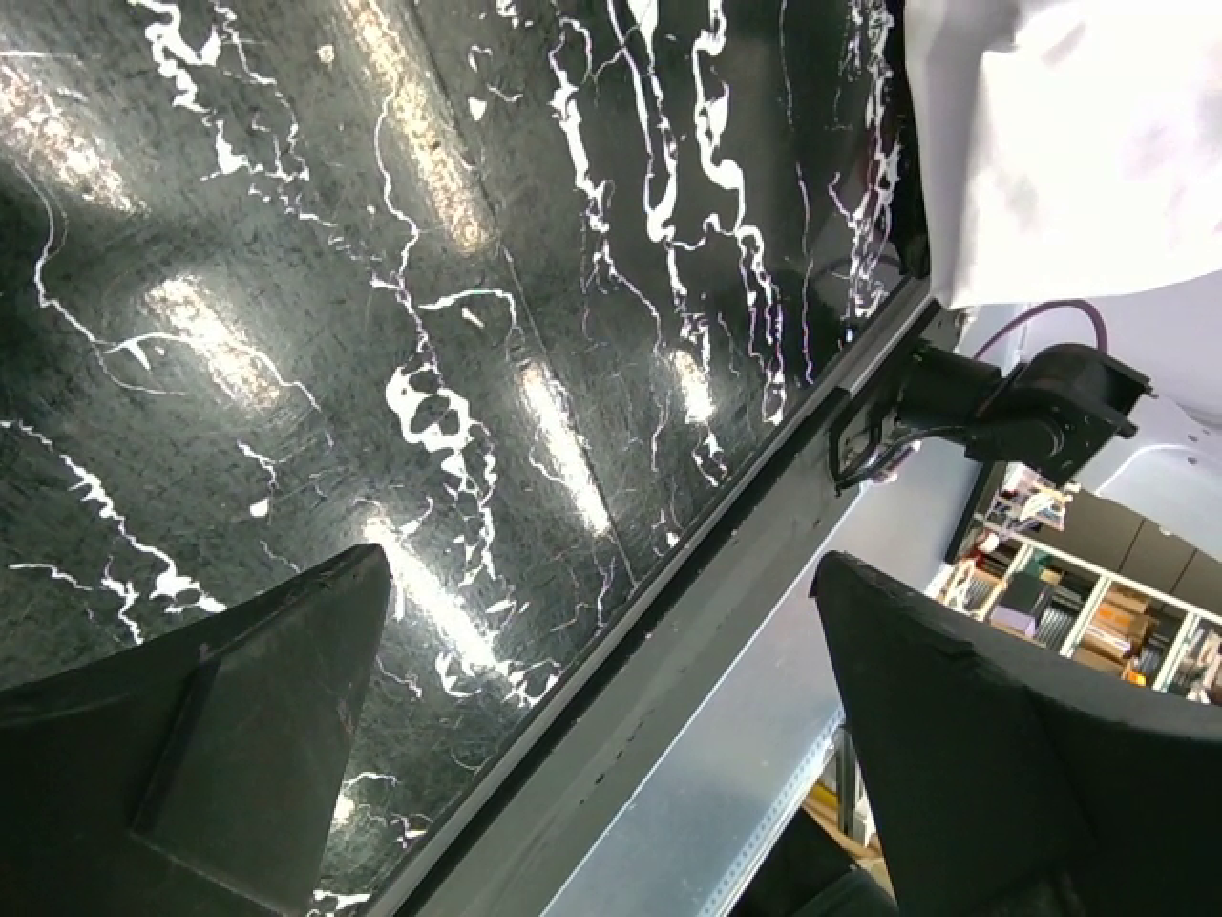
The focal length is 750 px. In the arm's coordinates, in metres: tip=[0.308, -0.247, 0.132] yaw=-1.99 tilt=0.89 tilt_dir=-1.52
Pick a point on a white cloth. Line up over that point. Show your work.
White cloth: at (1072, 113)
Where the gripper would land: (306, 394)
Gap right in the picture ≈ 0.341 m
Gap up in the picture ≈ 0.069 m
Picture right, in the arm's axes = (cos(yaw), sin(yaw)) = (cos(-1.99), sin(-1.99)) = (-0.407, -0.913)
Picture up, in the arm's axes = (-sin(yaw), cos(yaw)) = (0.913, -0.407)
Move = gap right × picture right + gap up × picture up = 0.341 × (-0.407, -0.913) + 0.069 × (0.913, -0.407) = (-0.076, -0.339) m
New position = tip + move = (0.308, -0.247) + (-0.076, -0.339) = (0.232, -0.586) m
Length of the move = √((-0.076)² + (-0.339)²) = 0.347 m
Lined up before the move (within 0.02 m)? 0.347 ≥ 0.02, so no
